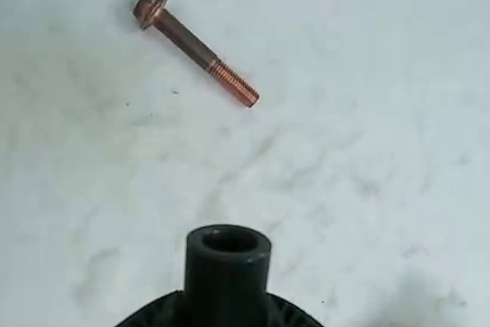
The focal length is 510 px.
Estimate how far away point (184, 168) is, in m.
0.263
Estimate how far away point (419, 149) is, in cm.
30.2
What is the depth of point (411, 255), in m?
0.294
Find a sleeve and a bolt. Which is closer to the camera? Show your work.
Sleeve: at (228, 259), depth: about 11.7 cm
Bolt: at (194, 47), depth: about 26.1 cm
Depths: 11.7 < 26.1
Closer to the camera: sleeve
